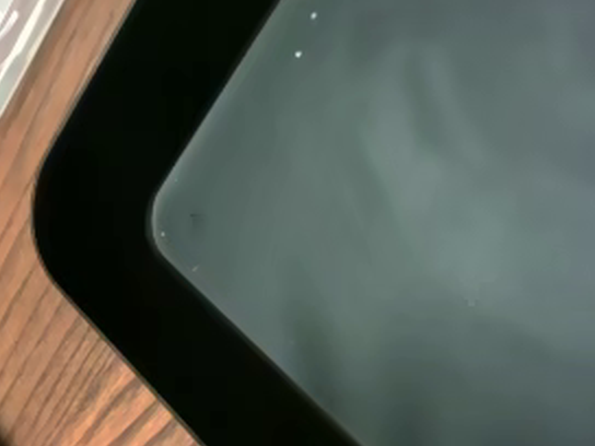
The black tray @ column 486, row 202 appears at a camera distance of 17.8 cm.
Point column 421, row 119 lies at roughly 18.5 cm from the camera.
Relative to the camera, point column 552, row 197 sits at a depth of 17.3 cm.
